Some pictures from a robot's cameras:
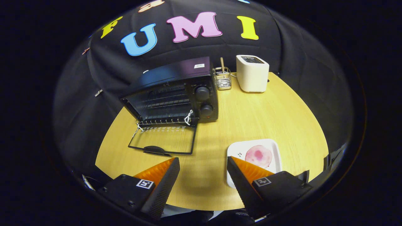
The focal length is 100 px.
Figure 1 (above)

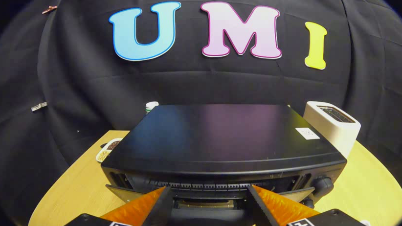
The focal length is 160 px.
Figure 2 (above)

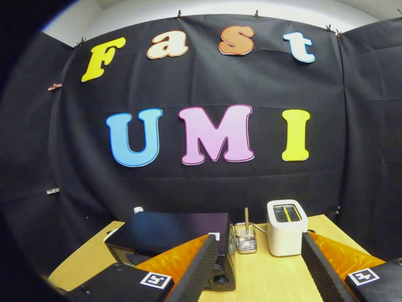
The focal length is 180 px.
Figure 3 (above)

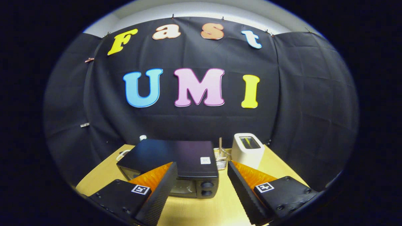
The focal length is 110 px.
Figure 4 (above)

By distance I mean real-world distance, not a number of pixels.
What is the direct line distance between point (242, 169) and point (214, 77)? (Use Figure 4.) 32.0 in.
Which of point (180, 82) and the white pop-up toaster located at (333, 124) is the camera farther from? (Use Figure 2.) Point (180, 82).
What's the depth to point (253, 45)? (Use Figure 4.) 31.5 in.
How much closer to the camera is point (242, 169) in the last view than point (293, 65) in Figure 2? 21.9 in.
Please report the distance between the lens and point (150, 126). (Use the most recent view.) 32.6 in.
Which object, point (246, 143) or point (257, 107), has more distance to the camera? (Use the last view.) Point (257, 107).
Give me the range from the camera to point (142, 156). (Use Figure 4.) 12.4 in.
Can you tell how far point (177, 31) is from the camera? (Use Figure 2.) 23.7 in.
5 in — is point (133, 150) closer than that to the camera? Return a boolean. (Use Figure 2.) False
